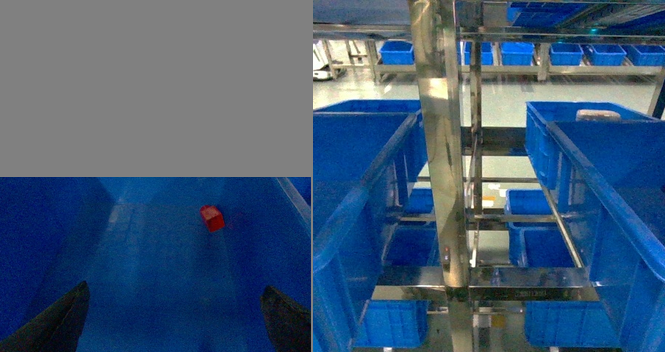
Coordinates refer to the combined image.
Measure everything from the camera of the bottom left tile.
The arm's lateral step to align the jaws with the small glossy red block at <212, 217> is 0.09 m to the right.
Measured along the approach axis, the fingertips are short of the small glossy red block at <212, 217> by 0.29 m.
